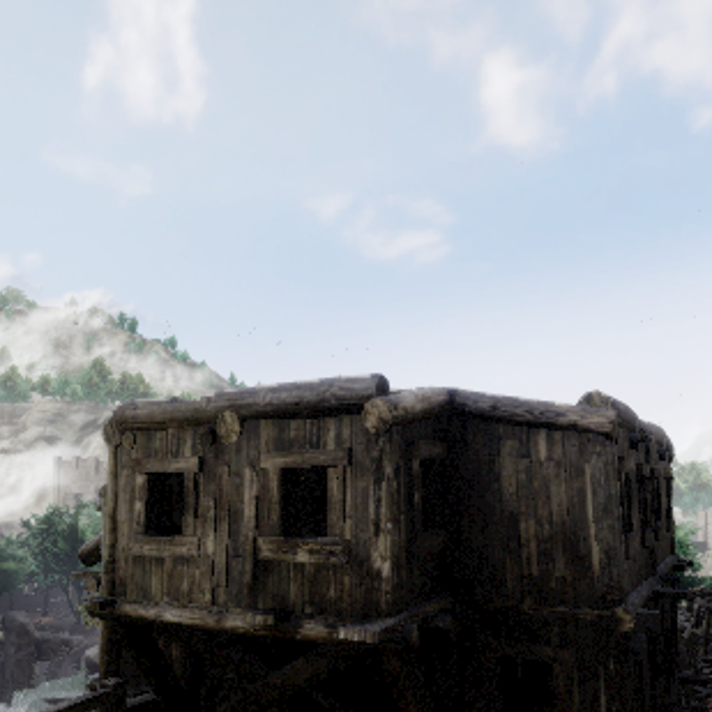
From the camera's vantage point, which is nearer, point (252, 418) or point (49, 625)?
point (252, 418)

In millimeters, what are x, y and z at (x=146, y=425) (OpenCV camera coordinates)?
(-3133, 1093, 10786)

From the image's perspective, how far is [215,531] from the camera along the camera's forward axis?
9.90m

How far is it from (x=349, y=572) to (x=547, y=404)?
3.82 metres

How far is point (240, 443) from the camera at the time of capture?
1003cm

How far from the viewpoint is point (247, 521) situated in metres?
9.62

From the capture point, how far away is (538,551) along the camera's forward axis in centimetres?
1016

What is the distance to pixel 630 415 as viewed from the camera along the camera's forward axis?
454 inches

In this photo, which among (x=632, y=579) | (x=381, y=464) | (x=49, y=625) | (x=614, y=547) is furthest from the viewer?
(x=49, y=625)

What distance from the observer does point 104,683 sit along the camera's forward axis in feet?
32.5

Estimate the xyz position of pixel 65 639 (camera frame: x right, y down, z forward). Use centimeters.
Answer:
(-2474, 2418, 5796)

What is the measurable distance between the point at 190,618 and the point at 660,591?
24.9 ft

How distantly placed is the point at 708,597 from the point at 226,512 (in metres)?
52.2

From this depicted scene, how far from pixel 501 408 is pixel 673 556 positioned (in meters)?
9.10

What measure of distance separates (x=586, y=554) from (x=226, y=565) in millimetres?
4902

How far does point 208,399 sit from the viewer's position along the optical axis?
10.4 metres

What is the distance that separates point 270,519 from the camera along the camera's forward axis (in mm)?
9533

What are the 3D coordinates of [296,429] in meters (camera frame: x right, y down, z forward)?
(-0.81, 1.04, 9.70)

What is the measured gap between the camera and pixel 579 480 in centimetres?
1016

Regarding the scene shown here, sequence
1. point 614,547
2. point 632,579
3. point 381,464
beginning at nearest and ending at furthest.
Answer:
1. point 381,464
2. point 614,547
3. point 632,579

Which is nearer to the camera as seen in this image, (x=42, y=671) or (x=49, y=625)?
(x=42, y=671)

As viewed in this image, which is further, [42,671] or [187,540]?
[42,671]

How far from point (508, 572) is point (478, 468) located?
5.15ft
